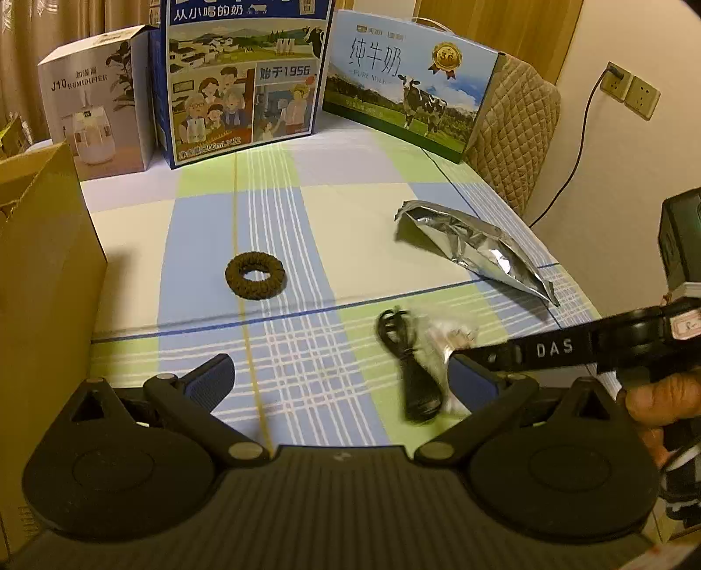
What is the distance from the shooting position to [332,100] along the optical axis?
53.4 centimetres

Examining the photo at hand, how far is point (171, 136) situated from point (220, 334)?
10.35 inches

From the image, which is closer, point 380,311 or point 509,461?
point 509,461

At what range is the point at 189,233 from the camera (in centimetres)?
29.5

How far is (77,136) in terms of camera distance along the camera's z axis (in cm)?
27.6

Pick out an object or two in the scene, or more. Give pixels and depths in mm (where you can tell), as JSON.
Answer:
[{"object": "black cable", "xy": [407, 368]}, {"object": "silver foil pouch", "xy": [477, 245], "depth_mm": 298}, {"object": "cardboard box", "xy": [44, 272]}, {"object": "checked tablecloth", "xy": [285, 228], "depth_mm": 321}, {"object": "brown ring", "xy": [255, 276]}]

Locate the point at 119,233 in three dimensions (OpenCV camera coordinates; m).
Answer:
(-0.230, -0.045, 0.279)

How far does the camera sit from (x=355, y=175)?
41.1cm

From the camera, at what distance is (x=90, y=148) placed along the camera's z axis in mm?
297

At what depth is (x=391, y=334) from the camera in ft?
0.834

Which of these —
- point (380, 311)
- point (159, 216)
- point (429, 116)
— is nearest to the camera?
point (380, 311)

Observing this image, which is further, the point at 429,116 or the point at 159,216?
the point at 429,116

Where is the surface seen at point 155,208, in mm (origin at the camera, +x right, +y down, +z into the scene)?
(-204, -75, 311)

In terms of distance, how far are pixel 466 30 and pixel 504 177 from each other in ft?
1.338

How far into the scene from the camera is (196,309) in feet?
0.793

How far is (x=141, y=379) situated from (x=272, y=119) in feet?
1.203

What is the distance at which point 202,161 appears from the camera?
38.4cm

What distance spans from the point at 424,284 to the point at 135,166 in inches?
14.89
